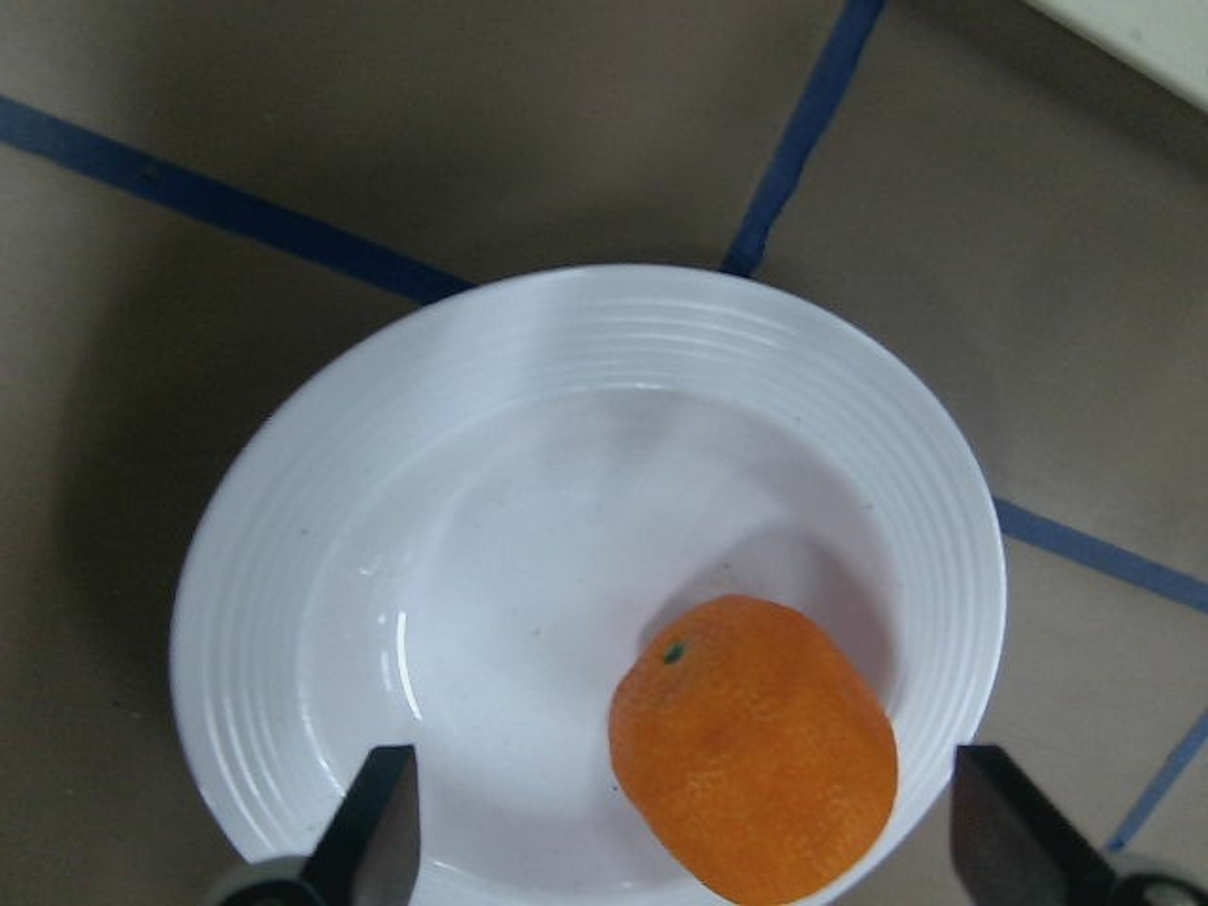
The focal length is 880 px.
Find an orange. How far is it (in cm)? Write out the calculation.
Pixel: (752, 744)
Endpoints: (660, 632), (847, 867)
Span in the image = sqrt((847 - 660)**2 + (867 - 632)**2) = 300 px
Actual span ~ 7.3 cm
Distance = focal length * actual span / span in the image = 880 * 7.3 / 300 = 21.4 cm
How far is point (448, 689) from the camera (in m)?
0.252
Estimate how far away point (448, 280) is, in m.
0.222
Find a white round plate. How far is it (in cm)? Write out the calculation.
Pixel: (438, 557)
Endpoints: (180, 586), (1003, 586)
Span in the image = 1003 - 180 = 823 px
Actual span ~ 21.4 cm
Distance = focal length * actual span / span in the image = 880 * 21.4 / 823 = 22.9 cm
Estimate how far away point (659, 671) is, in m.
0.227
